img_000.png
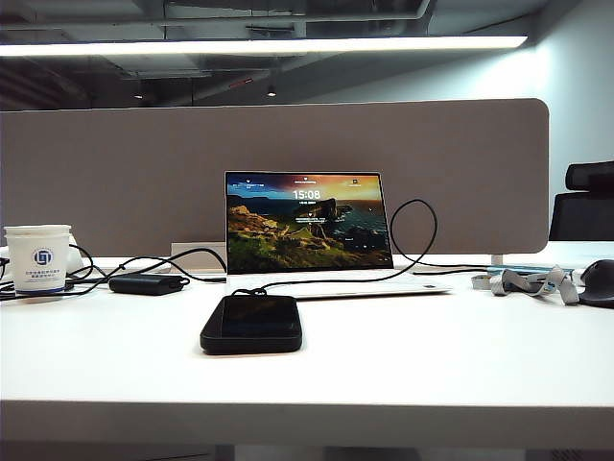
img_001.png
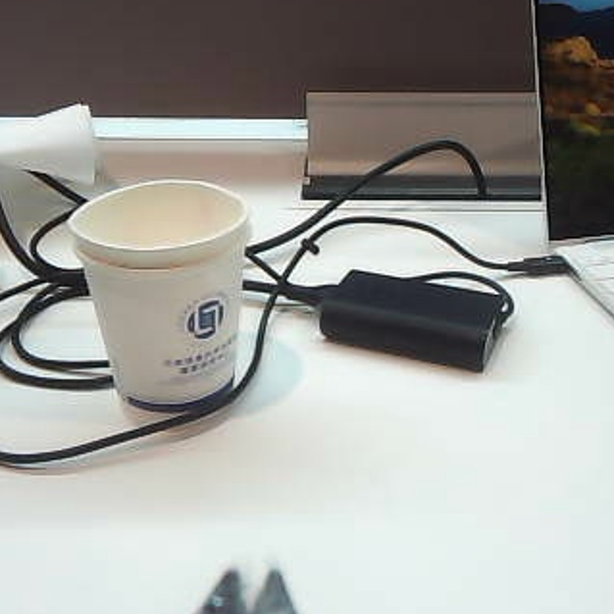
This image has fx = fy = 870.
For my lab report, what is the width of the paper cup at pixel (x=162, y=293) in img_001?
~64 mm
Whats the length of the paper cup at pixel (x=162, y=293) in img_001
~100 mm
